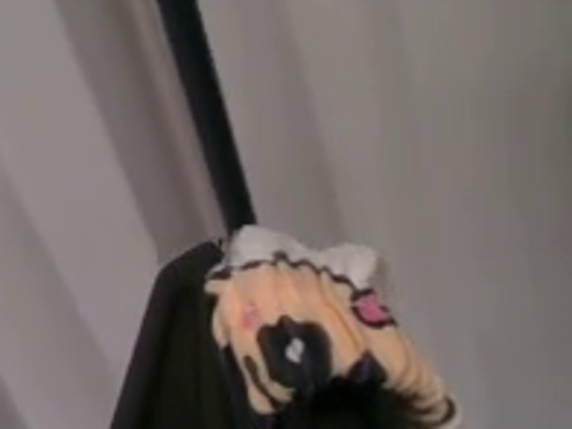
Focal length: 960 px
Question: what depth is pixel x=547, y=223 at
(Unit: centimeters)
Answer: 111.2

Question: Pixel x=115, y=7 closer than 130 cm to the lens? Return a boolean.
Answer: true

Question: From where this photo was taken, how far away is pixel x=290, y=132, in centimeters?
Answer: 101.8

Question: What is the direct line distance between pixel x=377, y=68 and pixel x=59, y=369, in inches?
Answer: 23.1

